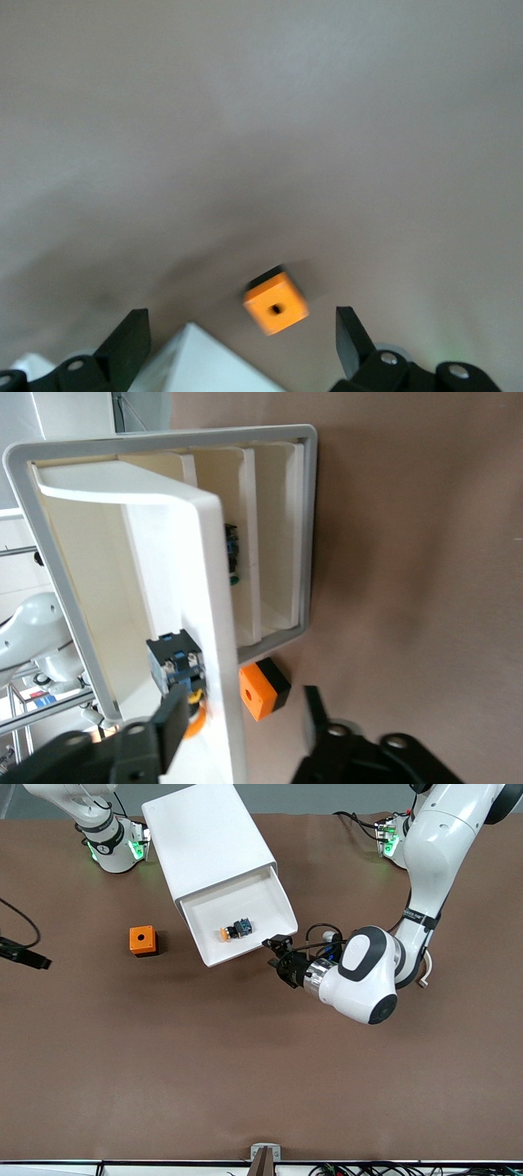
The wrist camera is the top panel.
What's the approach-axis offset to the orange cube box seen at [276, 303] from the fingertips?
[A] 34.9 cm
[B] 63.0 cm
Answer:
A
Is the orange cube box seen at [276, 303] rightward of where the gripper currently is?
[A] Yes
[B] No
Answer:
A
